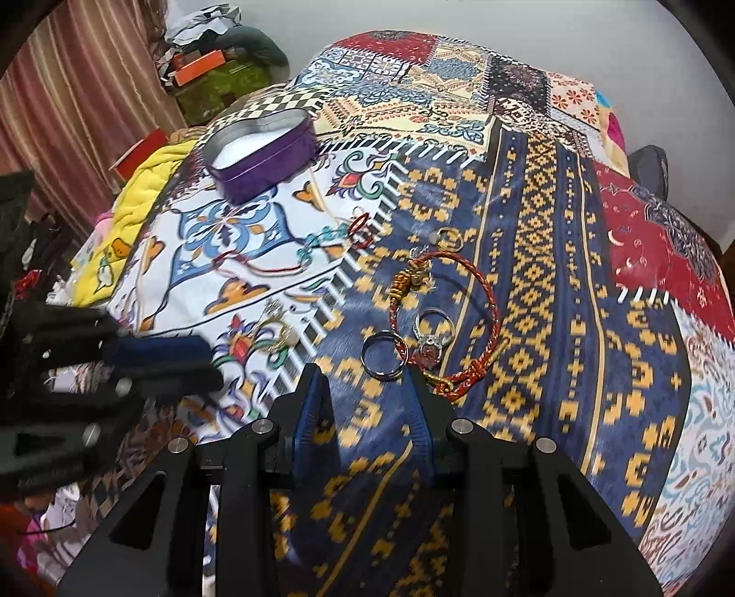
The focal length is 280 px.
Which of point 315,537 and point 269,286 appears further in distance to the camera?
point 269,286

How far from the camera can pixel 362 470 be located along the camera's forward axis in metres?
0.098

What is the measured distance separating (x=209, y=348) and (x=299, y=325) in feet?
0.161

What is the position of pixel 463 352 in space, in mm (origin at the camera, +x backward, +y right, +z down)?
(-122, 48, 22)

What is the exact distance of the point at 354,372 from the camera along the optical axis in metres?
0.127

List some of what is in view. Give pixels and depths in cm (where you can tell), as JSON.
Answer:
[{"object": "red braided bracelet", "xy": [478, 317]}, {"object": "yellow cloth", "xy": [134, 203], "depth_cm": 38.7}, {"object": "plain dark ring", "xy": [382, 357]}, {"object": "silver stone ring", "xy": [431, 328]}, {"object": "bedspread", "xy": [551, 229], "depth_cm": 14.8}, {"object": "purple heart-shaped tin", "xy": [263, 154], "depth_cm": 17.6}]

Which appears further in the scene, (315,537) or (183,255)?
(183,255)

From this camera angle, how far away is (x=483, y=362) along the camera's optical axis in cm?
11.3

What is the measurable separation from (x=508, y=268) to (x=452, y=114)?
0.553 ft

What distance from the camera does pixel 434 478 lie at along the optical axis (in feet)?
0.215

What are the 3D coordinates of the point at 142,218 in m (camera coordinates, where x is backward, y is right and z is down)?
(-0.375, -0.380, -0.149)

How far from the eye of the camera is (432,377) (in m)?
0.119

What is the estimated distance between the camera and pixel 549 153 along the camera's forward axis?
15.5 cm

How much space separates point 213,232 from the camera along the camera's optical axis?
6.95 inches

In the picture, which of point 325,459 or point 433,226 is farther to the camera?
point 433,226

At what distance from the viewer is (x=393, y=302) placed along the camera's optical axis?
142 millimetres

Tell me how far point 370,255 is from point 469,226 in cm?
7.0
